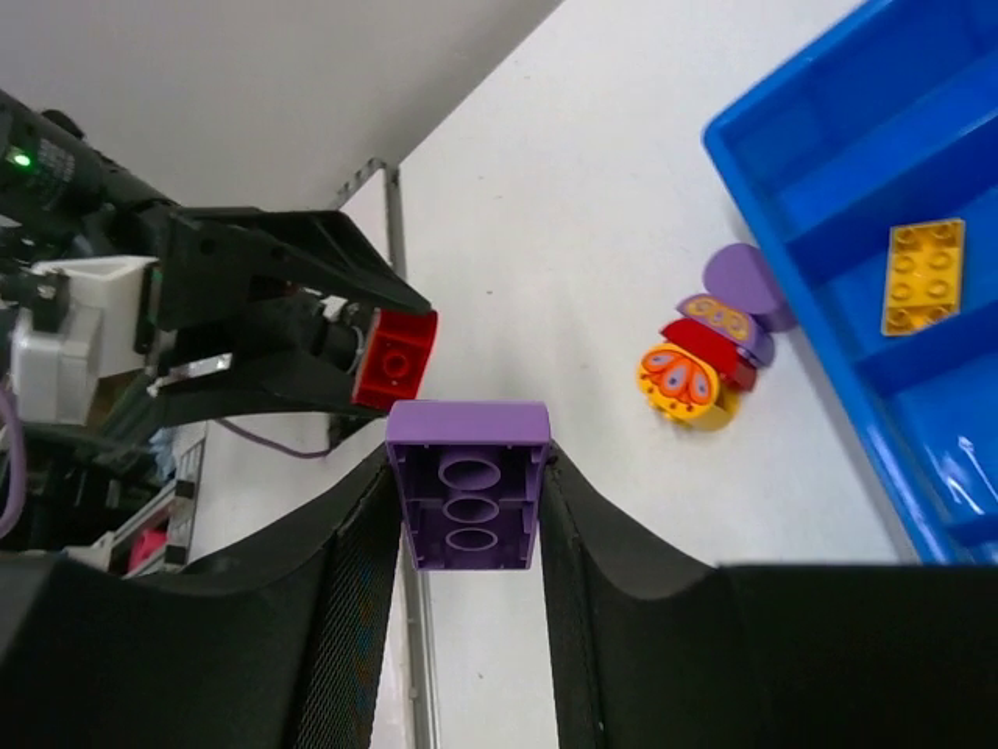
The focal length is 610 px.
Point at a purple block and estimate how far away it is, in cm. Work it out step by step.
Location: (739, 276)
Edges: (722, 250), (765, 328)
Apparent size = √((765 − 722)² + (328 − 250)²) = 89 px
Actual size ≈ 5.9 cm
Depth = focal length × actual size ÷ apparent size = 610 × 5.9 ÷ 89 = 40.4 cm
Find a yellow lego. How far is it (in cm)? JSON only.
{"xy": [927, 250], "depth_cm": 32.0}
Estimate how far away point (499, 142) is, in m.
0.68
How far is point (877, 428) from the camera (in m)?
0.26
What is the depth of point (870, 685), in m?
0.03
